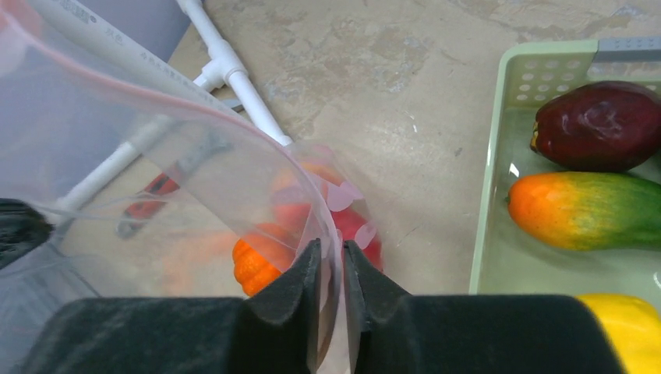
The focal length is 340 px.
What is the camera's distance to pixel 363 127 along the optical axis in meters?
0.39

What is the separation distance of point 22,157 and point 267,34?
0.38 m

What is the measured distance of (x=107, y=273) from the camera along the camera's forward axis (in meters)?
0.46

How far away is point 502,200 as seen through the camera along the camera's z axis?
1.045 ft

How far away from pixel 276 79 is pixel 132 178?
25.3 centimetres

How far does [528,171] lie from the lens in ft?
1.04

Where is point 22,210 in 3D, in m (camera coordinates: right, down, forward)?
(-0.104, 0.006, 0.111)

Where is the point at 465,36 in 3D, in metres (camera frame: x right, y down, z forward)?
(0.144, -0.173, 0.374)

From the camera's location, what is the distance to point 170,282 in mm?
428

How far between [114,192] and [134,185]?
37mm

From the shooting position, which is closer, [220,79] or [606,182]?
[606,182]

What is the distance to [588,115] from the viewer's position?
0.821 feet

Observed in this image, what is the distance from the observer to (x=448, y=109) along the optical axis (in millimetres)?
360

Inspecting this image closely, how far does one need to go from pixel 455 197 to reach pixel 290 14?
34.4 centimetres

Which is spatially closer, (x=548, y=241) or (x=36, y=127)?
(x=548, y=241)

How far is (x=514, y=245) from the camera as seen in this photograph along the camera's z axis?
306 mm

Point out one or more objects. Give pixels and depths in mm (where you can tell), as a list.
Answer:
- ridged orange pumpkin [256,266]
- yellow pepper [623,319]: 211 mm

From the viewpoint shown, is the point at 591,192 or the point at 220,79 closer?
the point at 591,192
